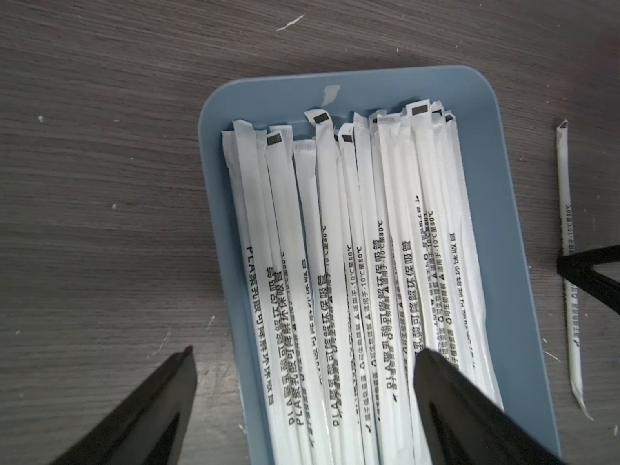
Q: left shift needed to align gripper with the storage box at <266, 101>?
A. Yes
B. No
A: A
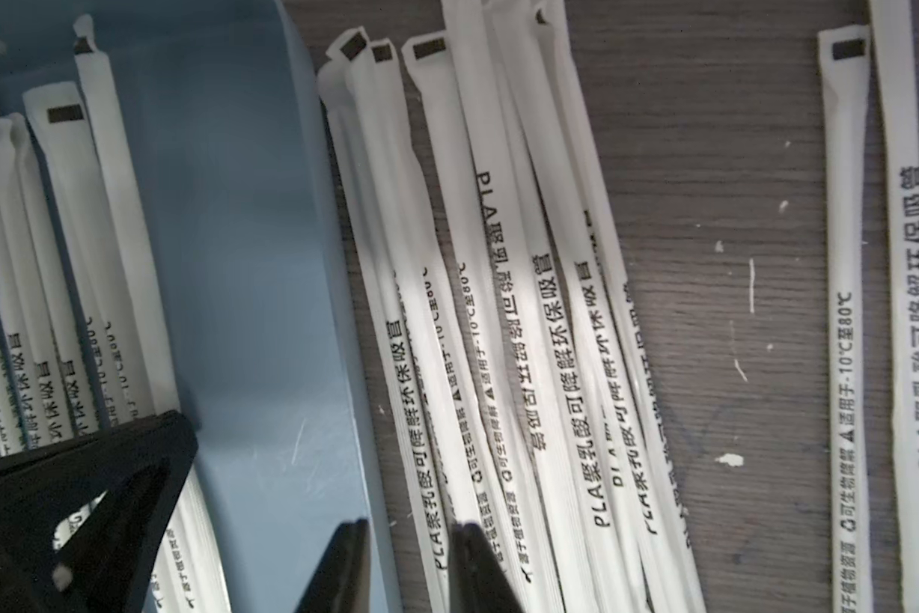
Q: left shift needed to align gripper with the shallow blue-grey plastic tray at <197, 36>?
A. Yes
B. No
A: A
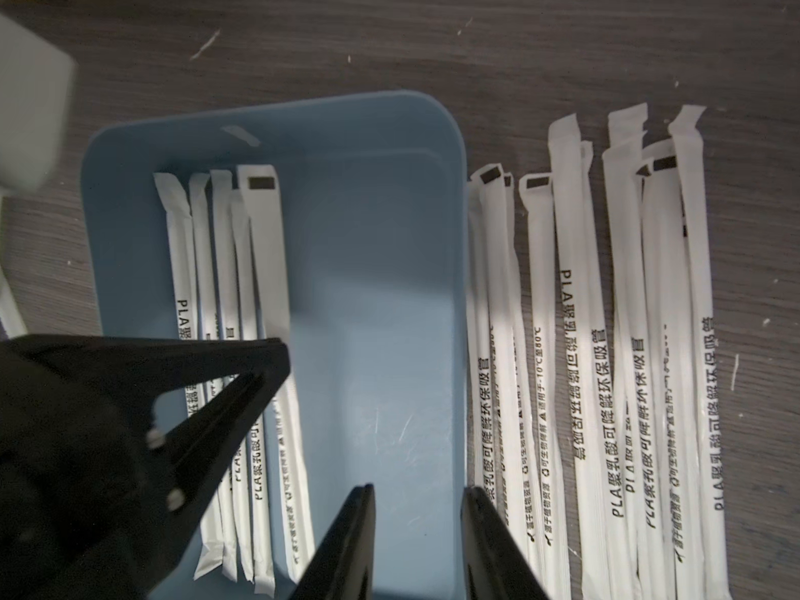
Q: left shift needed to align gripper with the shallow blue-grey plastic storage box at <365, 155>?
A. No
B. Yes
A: B
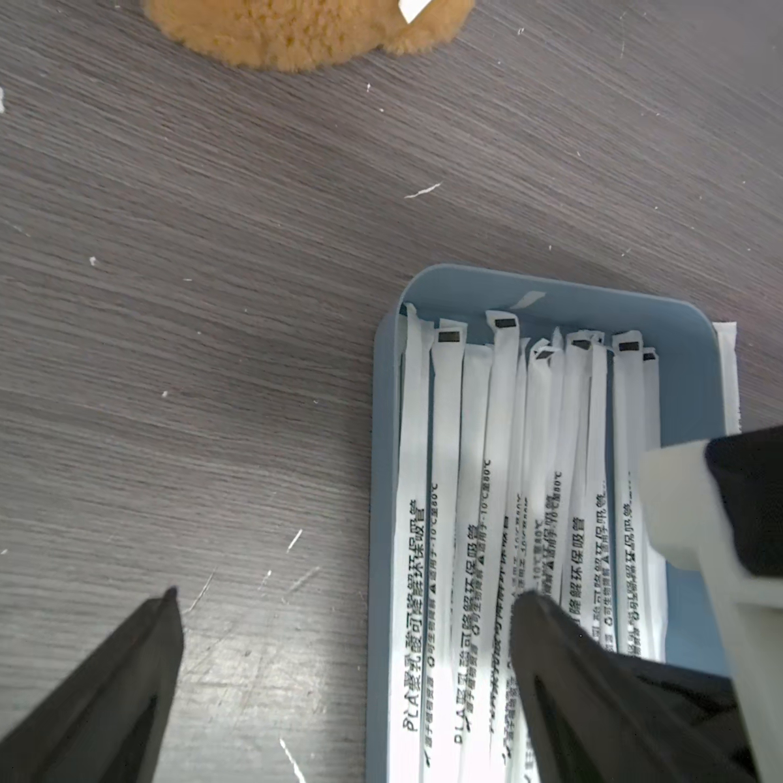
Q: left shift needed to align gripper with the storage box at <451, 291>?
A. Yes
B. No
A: B
